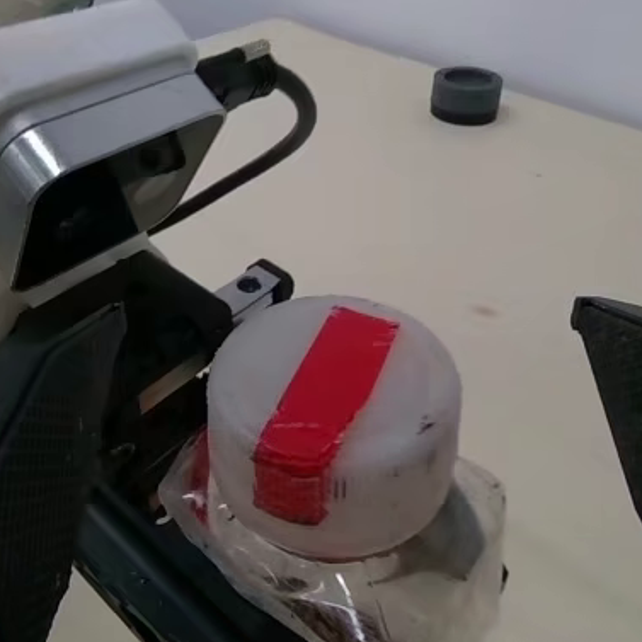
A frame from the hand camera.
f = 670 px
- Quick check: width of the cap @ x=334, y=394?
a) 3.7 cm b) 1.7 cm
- a
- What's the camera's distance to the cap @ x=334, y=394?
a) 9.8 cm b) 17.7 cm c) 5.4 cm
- a
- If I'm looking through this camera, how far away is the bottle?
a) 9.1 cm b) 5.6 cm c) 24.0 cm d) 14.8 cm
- a
